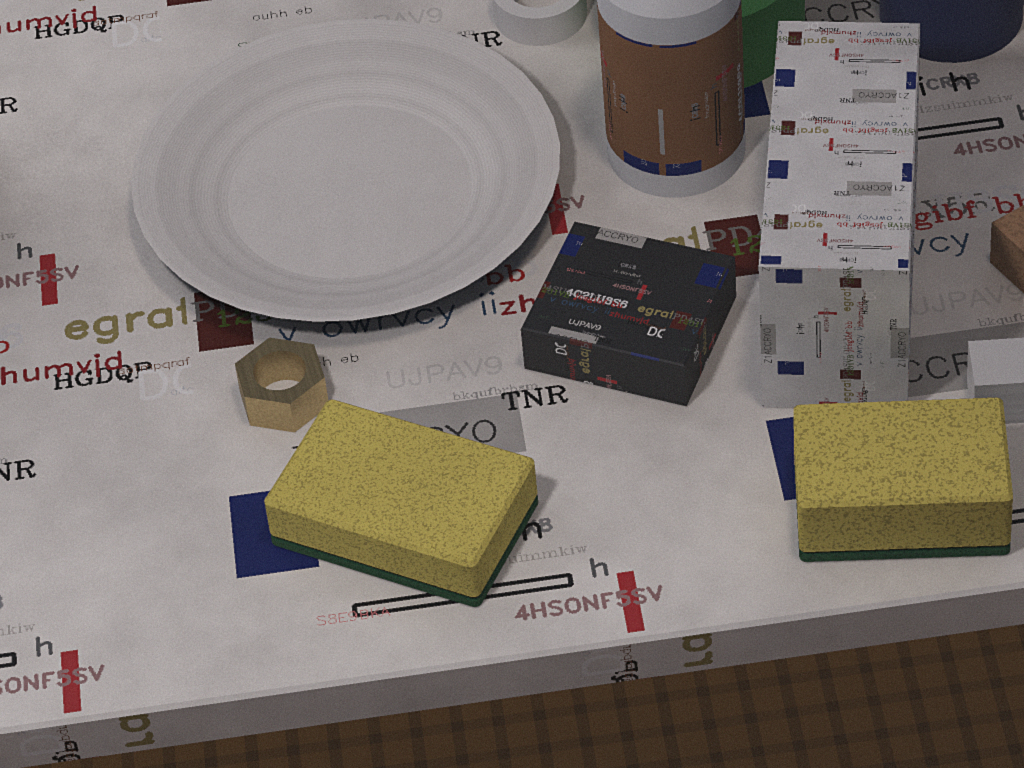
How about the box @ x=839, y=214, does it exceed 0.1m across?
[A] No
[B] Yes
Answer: A
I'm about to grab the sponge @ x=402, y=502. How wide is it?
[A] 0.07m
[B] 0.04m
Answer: A
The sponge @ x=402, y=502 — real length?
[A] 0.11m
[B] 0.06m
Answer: A
